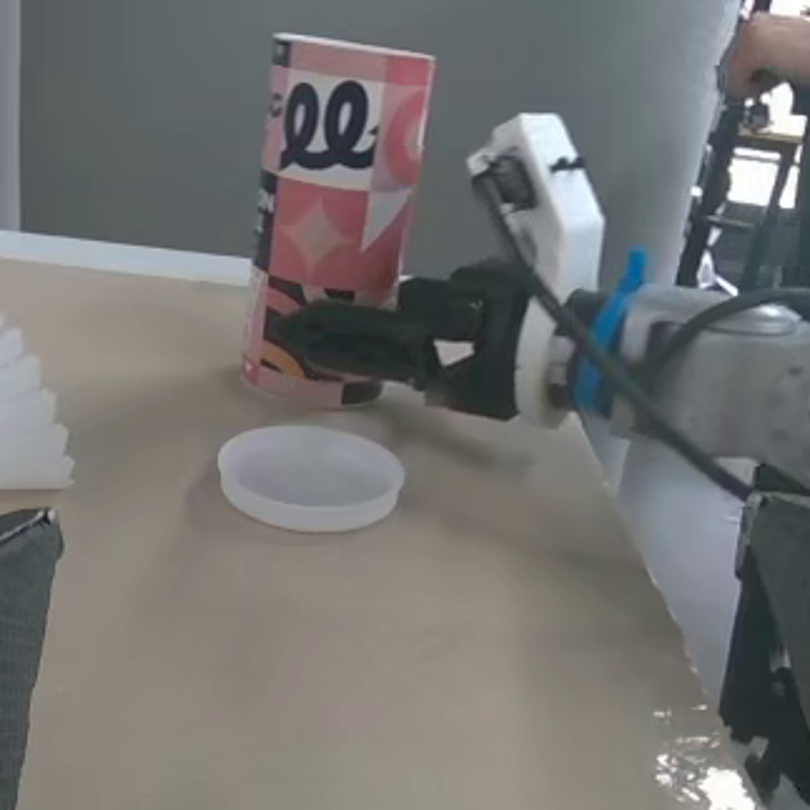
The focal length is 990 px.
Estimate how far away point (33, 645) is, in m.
0.093
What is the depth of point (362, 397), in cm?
46.3
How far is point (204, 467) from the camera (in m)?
0.387
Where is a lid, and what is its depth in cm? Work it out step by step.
Pixel: (307, 472)
Opposite edges: (219, 478), (405, 478)
Apparent size = 405 − 219 = 186 px
True size ≈ 7.0 cm
Distance = focal length × true size / apparent size = 990 × 7.0 / 186 = 37.3 cm
